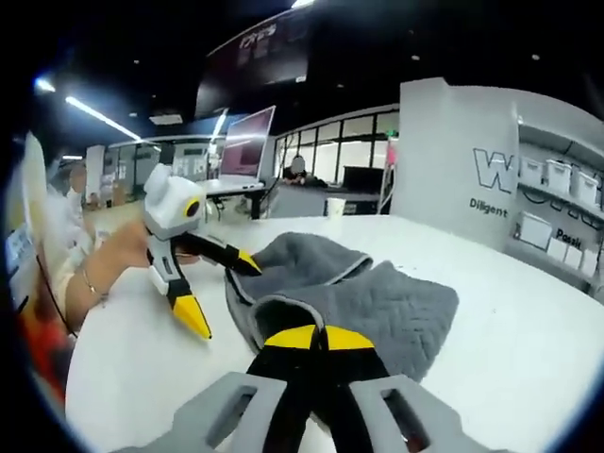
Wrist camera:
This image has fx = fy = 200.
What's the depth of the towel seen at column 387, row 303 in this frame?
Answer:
21.9 centimetres from the camera.
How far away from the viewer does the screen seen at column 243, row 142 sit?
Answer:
About 61.4 centimetres from the camera.
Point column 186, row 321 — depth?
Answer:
15.8 centimetres or so.
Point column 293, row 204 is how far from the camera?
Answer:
I'd say 272.7 centimetres.
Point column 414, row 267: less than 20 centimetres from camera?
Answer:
No
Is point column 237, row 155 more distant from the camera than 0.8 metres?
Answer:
No
